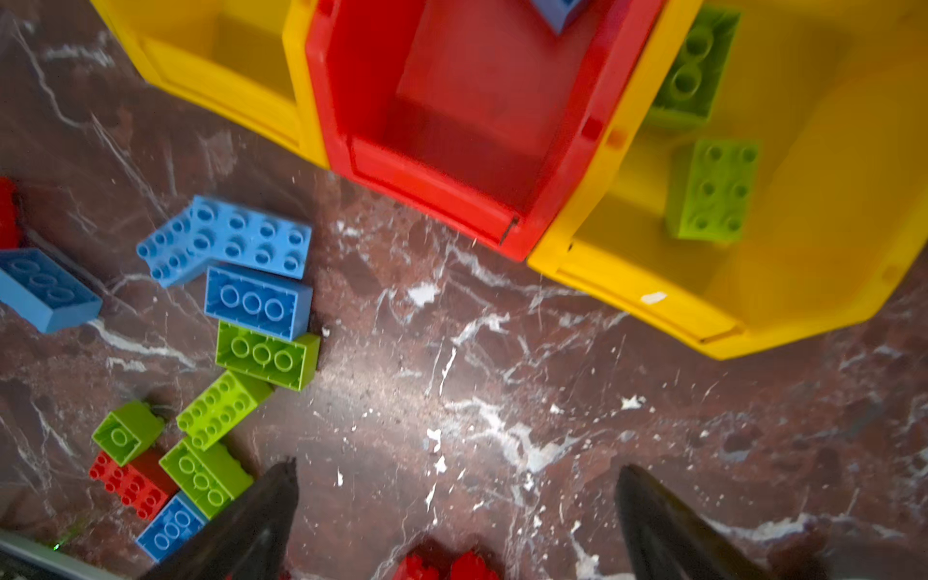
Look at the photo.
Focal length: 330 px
In which lateral direction, left or right, does the lime green lego at (130, 429) sit relative to the gripper?
=> For the lime green lego at (130, 429), it's left.
How far forward must the end effector still travel before its fingertips draw even with the lime green lego at (130, 429)?
=> 12.0 cm or so.
How far forward, along the gripper's axis, is the yellow plastic bin at (823, 89) from the tips of the jaws?
=> Approx. 13.8 cm.
quick check: the yellow plastic bin at (823, 89) left or right of the tool tip
=> Right.
